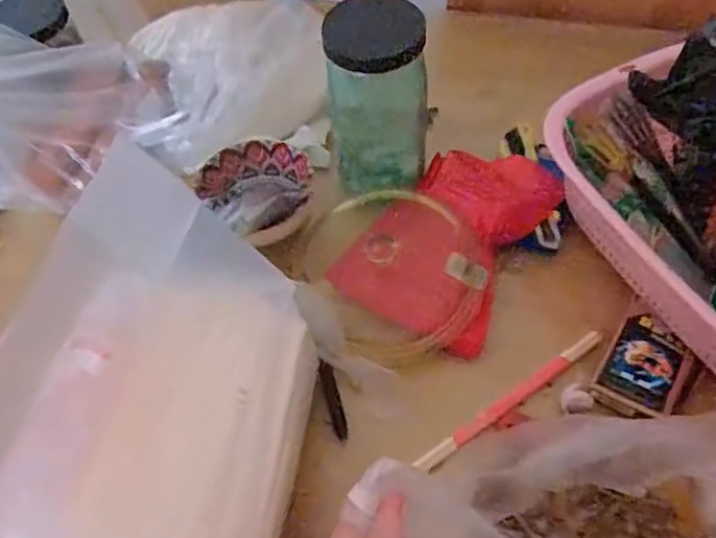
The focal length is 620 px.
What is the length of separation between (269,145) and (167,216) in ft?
0.860

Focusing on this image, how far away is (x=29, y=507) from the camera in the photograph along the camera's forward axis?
28.9cm

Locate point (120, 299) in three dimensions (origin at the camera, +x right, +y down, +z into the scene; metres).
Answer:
(-0.122, 0.016, 0.323)

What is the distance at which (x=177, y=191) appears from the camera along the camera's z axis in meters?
0.343

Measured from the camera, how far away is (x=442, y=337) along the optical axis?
518 mm

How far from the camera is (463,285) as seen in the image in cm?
52.9

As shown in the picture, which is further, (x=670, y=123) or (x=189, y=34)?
(x=189, y=34)

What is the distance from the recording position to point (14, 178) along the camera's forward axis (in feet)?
2.053

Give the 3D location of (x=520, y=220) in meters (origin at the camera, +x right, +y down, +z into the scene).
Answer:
(0.145, -0.043, 0.558)

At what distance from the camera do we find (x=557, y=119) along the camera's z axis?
0.527 metres

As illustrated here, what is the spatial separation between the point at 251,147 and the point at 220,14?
0.205 m

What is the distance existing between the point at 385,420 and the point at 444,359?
6.9 cm

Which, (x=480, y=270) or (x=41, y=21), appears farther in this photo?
(x=41, y=21)

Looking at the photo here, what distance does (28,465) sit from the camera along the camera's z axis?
28.8 centimetres

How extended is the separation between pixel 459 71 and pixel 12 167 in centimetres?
50.6

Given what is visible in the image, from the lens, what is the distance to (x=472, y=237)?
21.52 inches

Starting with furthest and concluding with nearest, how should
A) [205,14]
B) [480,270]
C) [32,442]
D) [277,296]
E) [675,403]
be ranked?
[205,14]
[480,270]
[675,403]
[277,296]
[32,442]

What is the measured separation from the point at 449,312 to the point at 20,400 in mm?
339

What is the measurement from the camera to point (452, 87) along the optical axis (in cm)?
76.7

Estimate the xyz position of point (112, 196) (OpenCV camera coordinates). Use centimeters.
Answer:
(-12.1, -3.6, 30.9)

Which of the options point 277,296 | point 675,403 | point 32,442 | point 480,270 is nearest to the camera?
point 32,442

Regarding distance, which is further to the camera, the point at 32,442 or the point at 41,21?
the point at 41,21

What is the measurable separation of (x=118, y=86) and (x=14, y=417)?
411 millimetres
